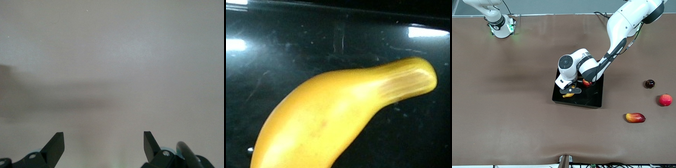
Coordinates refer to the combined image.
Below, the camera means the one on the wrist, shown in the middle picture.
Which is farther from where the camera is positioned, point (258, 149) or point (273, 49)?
point (273, 49)

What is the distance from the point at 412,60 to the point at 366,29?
0.07m

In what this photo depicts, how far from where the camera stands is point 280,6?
20.2 centimetres

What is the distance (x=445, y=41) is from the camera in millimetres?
203

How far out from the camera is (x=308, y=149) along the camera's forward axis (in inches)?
4.98

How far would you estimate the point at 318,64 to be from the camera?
0.20m

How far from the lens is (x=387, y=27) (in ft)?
0.66

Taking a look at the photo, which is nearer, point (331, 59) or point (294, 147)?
point (294, 147)

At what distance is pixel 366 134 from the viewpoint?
209mm

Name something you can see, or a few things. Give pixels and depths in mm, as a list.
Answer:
- banana (313,145): 127 mm

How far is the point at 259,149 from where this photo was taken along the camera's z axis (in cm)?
13.0

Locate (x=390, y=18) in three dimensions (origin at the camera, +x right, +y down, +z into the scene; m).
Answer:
(0.033, -0.042, 0.202)

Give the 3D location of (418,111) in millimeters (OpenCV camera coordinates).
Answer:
(53, 19, 207)

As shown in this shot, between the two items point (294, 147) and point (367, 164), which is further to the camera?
point (367, 164)

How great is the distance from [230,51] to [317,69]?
6.3 centimetres

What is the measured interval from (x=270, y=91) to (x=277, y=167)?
0.299 feet

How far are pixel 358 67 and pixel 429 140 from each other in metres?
0.07

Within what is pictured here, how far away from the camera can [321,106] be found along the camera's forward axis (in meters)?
0.13
